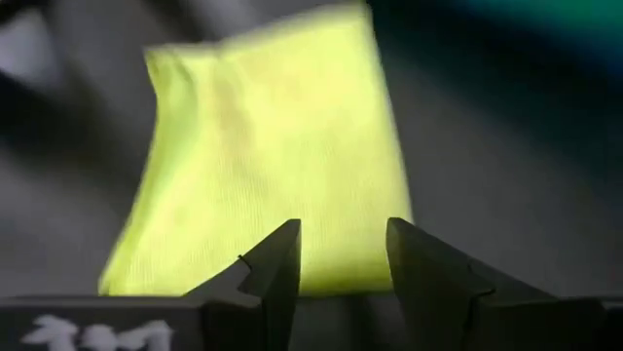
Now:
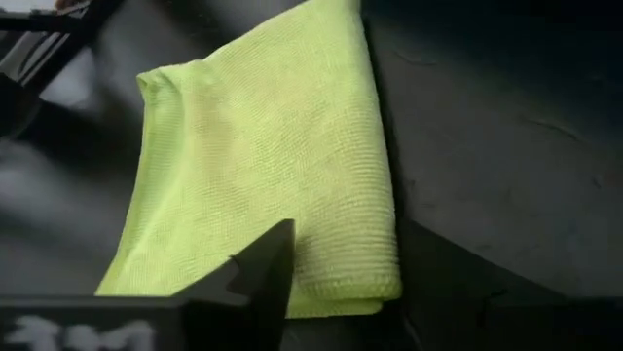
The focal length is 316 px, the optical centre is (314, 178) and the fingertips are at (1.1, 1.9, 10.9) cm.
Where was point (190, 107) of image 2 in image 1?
[208, 99]
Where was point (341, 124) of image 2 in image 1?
[362, 136]
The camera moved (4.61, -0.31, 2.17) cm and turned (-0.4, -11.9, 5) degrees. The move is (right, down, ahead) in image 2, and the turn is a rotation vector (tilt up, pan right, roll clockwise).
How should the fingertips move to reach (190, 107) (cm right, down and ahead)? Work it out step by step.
In image 1: (208, 99)
Lens distortion: small
With the camera's turn undone = (208, 99) rotated by (0.4, 11.9, -5) degrees = (271, 107)
Disparity in x = 271 − 190 = 81 px
Pixels from centre = 271 − 314 = -43 px
Depth = (focal length × move right − pixels from centre × move ahead) ÷ disparity = (316 × 4.61 − (-43) × 2.17) ÷ 81 = (1456.76 − (-93.31)) ÷ 81 = 1550.07 ÷ 81 = 19.1 cm
Right of the camera = (x − centre x) × depth ÷ focal length = (190 − 314) × 19.1 ÷ 316 = -7.5 cm
Down from the camera = (y − centre y) × depth ÷ focal length = (107 − 178) × 19.1 ÷ 316 = -4.3 cm
From the fingertips = (right, down, depth) − fingertips = (-7.5, -4.3, 19.1) − (1.1, 1.9, 10.9) = (-8.6, -6.2, 8.2) cm
Would closing now pinch that exact spot? no
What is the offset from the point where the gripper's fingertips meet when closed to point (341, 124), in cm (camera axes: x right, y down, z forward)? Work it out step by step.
In image 1: (362, 136)
Lens distortion: small
With the camera's turn undone = (362, 136) rotated by (0.4, 11.9, -5) degrees = (428, 124)
Disparity in x = 428 − 341 = 87 px
Pixels from centre = 428 − 314 = 114 px
Depth = (focal length × move right − pixels from centre × move ahead) ÷ disparity = (316 × 4.61 − 114 × 2.17) ÷ 87 = (1456.76 − 247.38) ÷ 87 = 1209.38 ÷ 87 = 13.9 cm
Right of the camera = (x − centre x) × depth ÷ focal length = (341 − 314) × 13.9 ÷ 316 = 1.2 cm
Down from the camera = (y − centre y) × depth ÷ focal length = (124 − 178) × 13.9 ÷ 316 = -2.4 cm
From the fingertips = (right, down, depth) − fingertips = (1.2, -2.4, 13.9) − (1.1, 1.9, 10.9) = (0.1, -4.3, 3.0) cm
Would closing now pinch that exact spot? no
